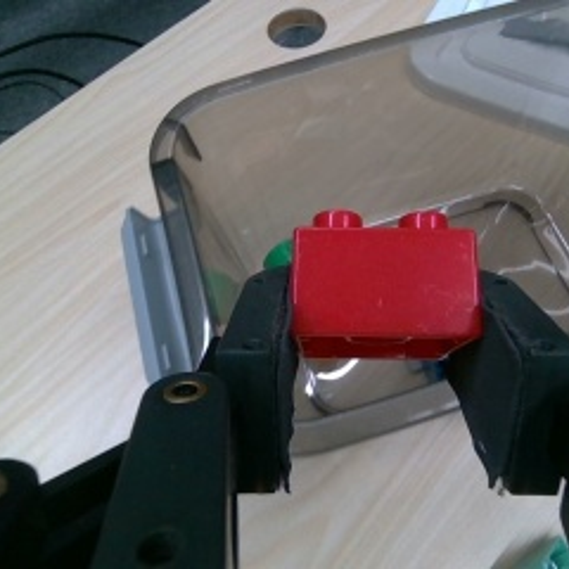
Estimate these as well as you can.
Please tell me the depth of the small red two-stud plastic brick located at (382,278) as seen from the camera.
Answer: Maybe 9.1 centimetres.
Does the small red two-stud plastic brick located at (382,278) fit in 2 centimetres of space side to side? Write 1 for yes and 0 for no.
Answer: 0
